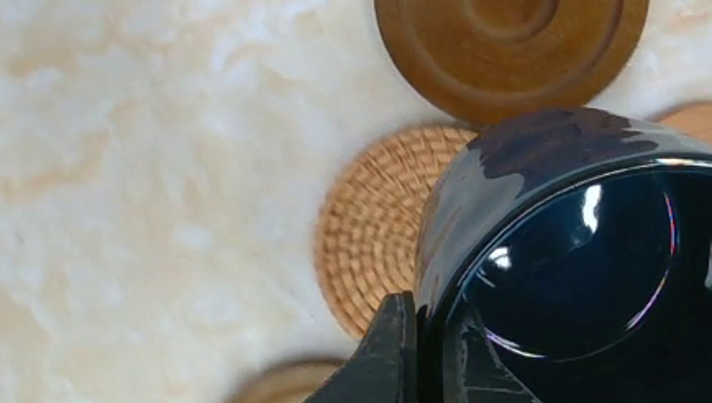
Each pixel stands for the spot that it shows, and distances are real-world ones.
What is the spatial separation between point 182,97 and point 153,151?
0.027 meters

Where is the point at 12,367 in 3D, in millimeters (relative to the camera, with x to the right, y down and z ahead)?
(-157, 77, 341)

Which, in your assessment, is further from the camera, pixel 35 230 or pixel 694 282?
pixel 35 230

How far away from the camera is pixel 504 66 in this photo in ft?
0.940

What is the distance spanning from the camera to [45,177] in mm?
330

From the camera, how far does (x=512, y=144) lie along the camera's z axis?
17.1 centimetres

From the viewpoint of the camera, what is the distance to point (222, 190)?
31.7cm

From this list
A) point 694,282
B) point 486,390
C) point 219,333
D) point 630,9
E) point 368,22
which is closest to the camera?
point 486,390

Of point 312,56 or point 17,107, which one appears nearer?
point 312,56

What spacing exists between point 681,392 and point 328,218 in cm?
17.1

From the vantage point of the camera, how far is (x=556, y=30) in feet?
0.924

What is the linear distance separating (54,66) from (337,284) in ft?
0.510

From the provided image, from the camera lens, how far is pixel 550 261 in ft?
0.614

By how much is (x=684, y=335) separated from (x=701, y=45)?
154 mm

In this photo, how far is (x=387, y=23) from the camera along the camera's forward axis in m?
0.293

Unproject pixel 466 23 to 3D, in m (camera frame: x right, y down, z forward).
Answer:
(0.046, -0.072, 0.288)

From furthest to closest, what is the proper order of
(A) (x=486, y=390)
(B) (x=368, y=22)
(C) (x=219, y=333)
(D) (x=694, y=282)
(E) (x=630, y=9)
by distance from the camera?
(C) (x=219, y=333) → (B) (x=368, y=22) → (E) (x=630, y=9) → (D) (x=694, y=282) → (A) (x=486, y=390)

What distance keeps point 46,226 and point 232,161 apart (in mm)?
91

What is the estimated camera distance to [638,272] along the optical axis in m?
0.187

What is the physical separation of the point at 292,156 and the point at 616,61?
140 millimetres

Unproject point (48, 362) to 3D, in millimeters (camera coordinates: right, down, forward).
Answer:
(-140, 75, 338)

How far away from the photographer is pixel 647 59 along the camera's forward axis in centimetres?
28.3

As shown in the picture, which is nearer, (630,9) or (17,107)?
(630,9)
